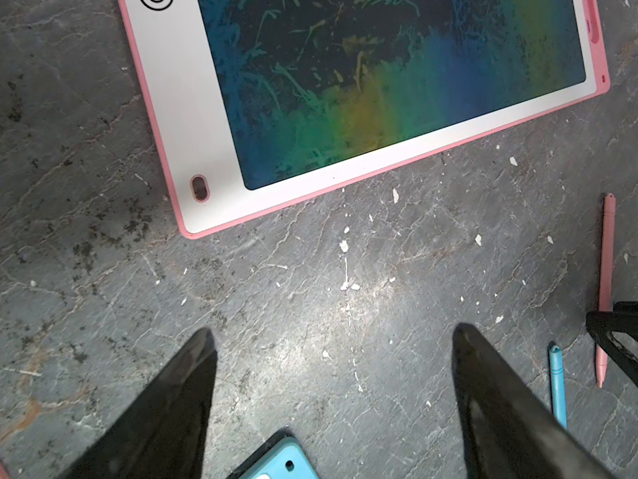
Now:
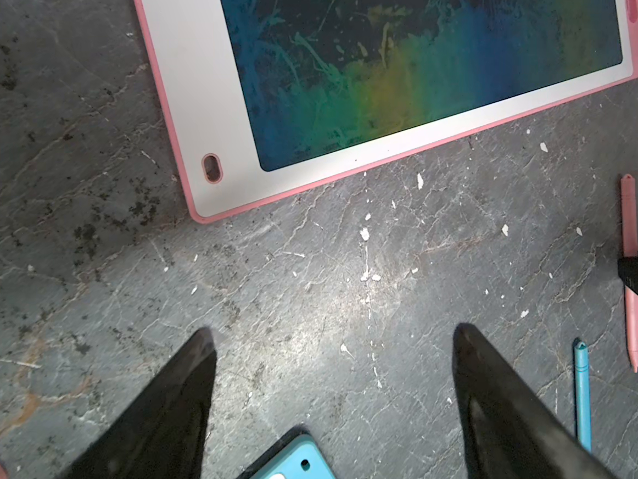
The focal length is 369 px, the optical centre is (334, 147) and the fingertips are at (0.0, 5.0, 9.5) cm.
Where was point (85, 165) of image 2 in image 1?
[84, 188]
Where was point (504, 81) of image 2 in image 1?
[472, 101]
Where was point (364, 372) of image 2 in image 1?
[345, 377]
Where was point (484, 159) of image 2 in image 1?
[456, 174]
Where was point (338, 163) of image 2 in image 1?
[317, 181]
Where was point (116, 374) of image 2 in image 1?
[111, 381]
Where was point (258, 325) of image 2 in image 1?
[244, 333]
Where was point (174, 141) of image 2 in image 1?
[165, 164]
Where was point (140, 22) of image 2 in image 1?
[133, 57]
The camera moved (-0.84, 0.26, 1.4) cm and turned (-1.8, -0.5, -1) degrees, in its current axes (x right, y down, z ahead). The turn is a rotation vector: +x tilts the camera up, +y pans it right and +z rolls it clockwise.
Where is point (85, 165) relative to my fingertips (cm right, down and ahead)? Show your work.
Same point in image 1: (84, 188)
Lens distortion: small
With the camera's turn undone = (84, 188) rotated by (1.8, 0.5, 1) degrees = (89, 172)
Parallax in y = 172 - 165 = 7 px, too small to triangulate
Estimated depth ~ 12.7 cm
Right of the camera = (x - centre x) * depth / focal length = (85 - 334) * 12.7 / 369 = -8.6 cm
Down from the camera = (y - centre y) * depth / focal length = (165 - 147) * 12.7 / 369 = 0.6 cm
Offset = (right, down, depth) - fingertips = (-8.6, 0.6, 12.7) - (0.0, 5.0, 9.5) = (-8.6, -4.4, 3.2) cm
Between the fingers? no
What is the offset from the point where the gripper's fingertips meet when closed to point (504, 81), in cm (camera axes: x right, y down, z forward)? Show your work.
Same point in image 1: (472, 101)
Lens distortion: small
With the camera's turn undone = (472, 101) rotated by (1.8, 0.5, 1) degrees = (477, 91)
Parallax in x = 477 - 504 = -27 px
Pixels from centre = 477 - 334 = 143 px
Depth = (focal length * move right - pixels from centre * move ahead) / parallax = (369 * (-0.84) - 143 * 1.4) / (-27) = (-309.96 - 200.2) / (-27) = -510.16 / (-27) = 18.9 cm
Right of the camera ~ 8.7 cm
Down from the camera ~ -3.2 cm
Offset = (right, down, depth) - fingertips = (8.7, -3.2, 18.9) - (0.0, 5.0, 9.5) = (8.7, -8.2, 9.4) cm
Between the fingers? no
